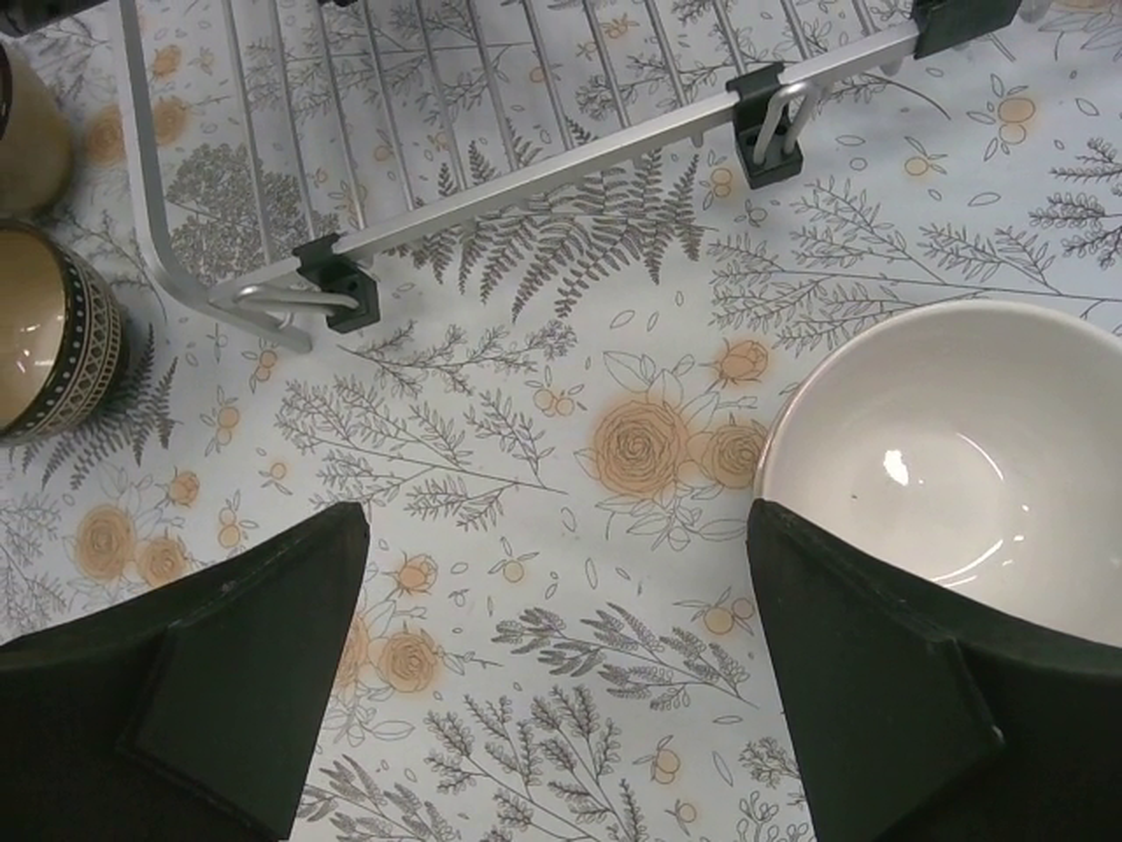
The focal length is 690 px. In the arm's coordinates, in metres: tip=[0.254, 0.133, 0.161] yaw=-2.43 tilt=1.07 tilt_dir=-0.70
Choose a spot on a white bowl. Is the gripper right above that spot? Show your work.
White bowl: at (930, 448)
Spot straight below the gripper: (654, 533)
Offset right in the picture: about 0.107 m
Offset up in the picture: about 0.032 m
Picture right, in the arm's axes = (cos(yaw), sin(yaw)) = (cos(-2.43), sin(-2.43)) = (-0.757, -0.653)
Picture up, in the arm's axes = (-sin(yaw), cos(yaw)) = (0.653, -0.757)
Move = offset right * picture right + offset up * picture up = 0.107 * (-0.757, -0.653) + 0.032 * (0.653, -0.757) = (-0.060, -0.094) m
New position = tip + move = (0.254, 0.133) + (-0.060, -0.094) = (0.194, 0.039) m
Length of the move = sqrt((-0.060)^2 + (-0.094)^2) = 0.112 m
Lined up (within 0.02 m)? 0.112 >= 0.02, so no
